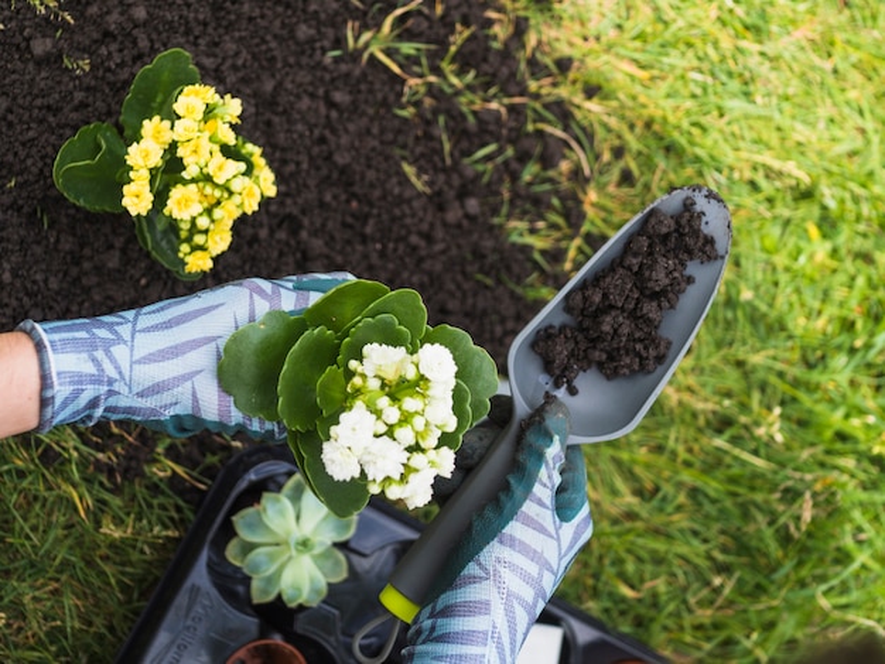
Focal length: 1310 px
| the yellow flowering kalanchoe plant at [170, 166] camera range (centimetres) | 84.4 |
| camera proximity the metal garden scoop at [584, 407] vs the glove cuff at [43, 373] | glove cuff |
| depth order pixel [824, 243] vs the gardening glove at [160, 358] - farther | pixel [824, 243] |
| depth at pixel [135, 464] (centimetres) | 95.4 |
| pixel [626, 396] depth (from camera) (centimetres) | 88.4 |
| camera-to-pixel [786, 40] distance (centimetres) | 109.2 |
